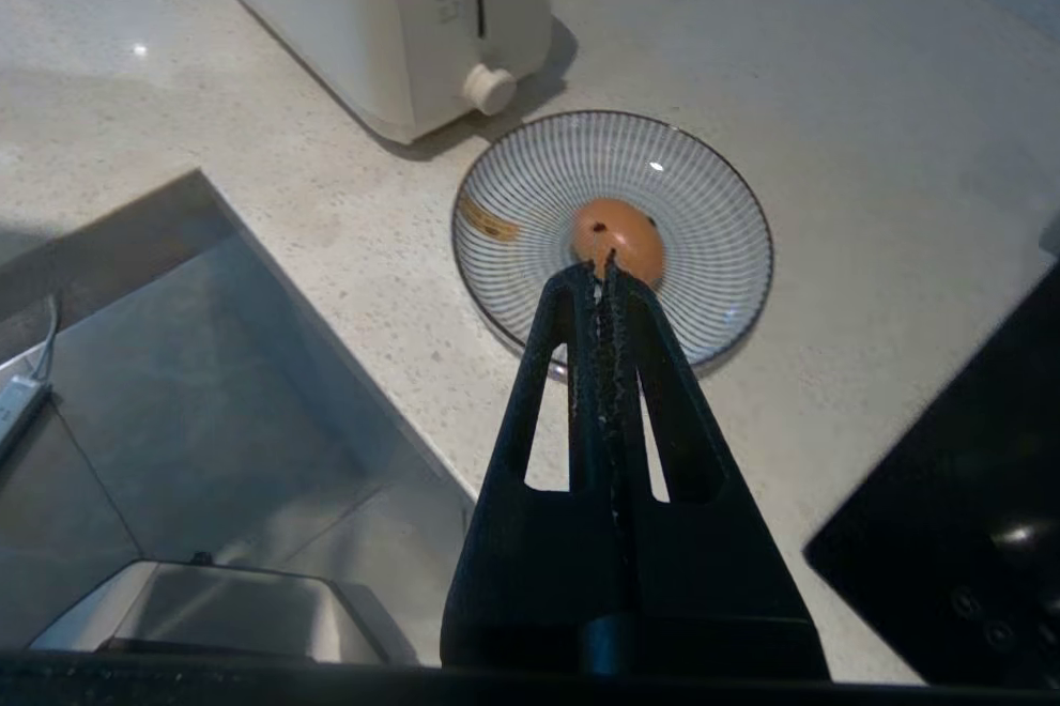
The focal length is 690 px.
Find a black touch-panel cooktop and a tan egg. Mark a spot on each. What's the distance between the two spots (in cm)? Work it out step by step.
Black touch-panel cooktop: at (1008, 552), depth ≈ 33.4 cm
Tan egg: at (613, 226), depth ≈ 36.9 cm
Difference in the image plane ≈ 25.1 cm
Depth difference = 36.9 − 33.4 = 3.5 cm
Total distance = √(difference in the image plane² + depth difference²) = √(25.1² + 3.5²) = 25.3 cm
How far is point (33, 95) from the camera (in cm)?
43.5
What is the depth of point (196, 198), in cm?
43.1
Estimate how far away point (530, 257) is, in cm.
40.6
